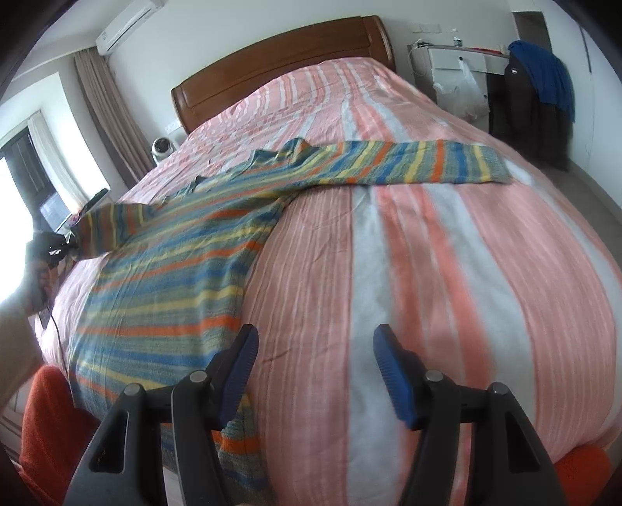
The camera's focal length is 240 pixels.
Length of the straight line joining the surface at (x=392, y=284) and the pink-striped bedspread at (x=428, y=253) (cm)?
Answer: 3.8
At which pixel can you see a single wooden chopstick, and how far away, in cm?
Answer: Not in this picture.
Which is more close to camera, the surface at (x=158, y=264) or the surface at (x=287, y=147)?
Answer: surface at (x=158, y=264)
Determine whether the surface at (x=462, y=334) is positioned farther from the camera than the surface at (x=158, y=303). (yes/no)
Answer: No.
